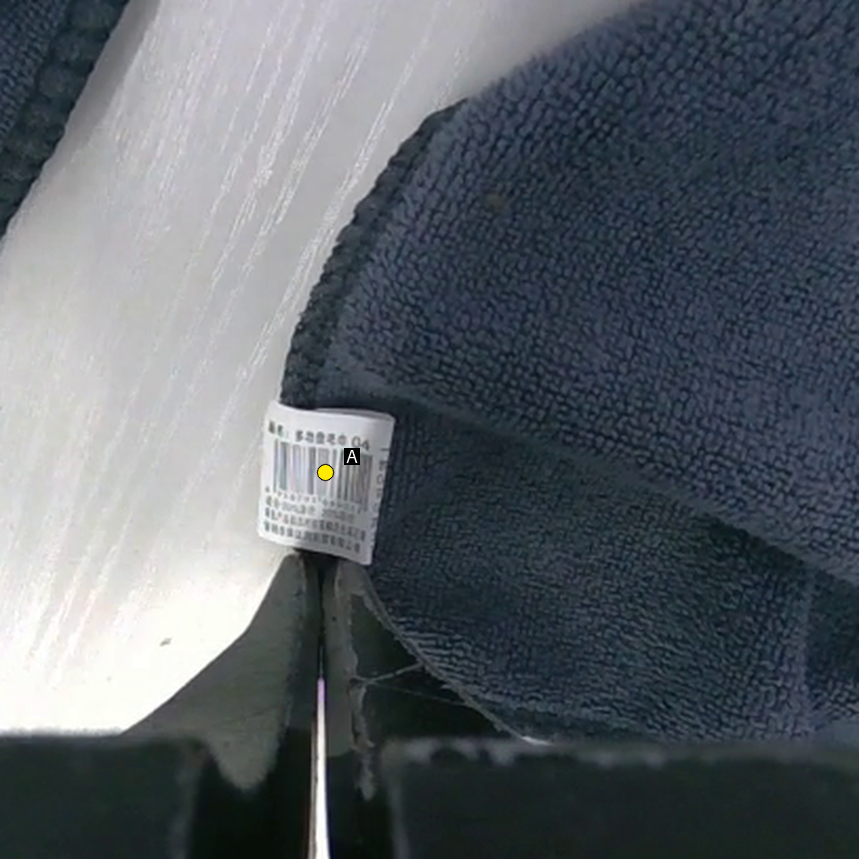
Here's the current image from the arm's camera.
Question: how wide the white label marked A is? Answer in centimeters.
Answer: 1.9 cm or so.

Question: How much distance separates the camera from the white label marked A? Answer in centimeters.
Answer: About 13.6 cm from the camera.

